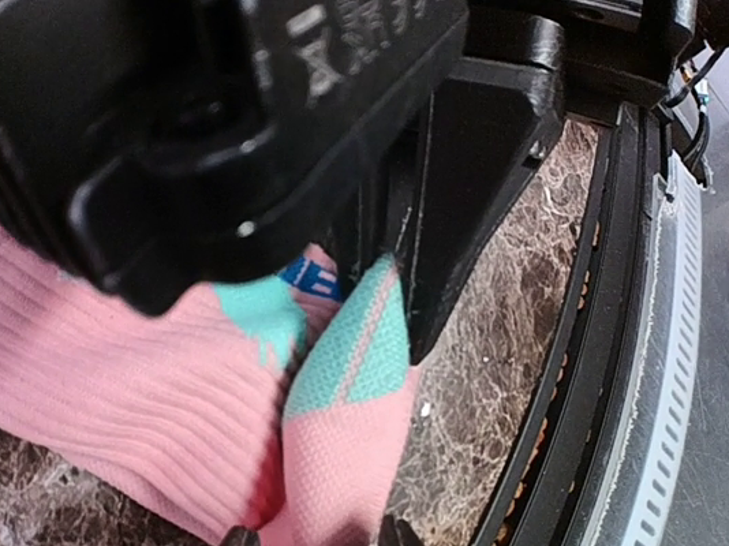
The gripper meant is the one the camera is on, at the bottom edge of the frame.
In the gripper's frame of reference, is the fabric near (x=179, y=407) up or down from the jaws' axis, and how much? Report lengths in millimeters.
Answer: Up 16 mm.
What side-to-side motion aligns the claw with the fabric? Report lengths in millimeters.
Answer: Left 33 mm.
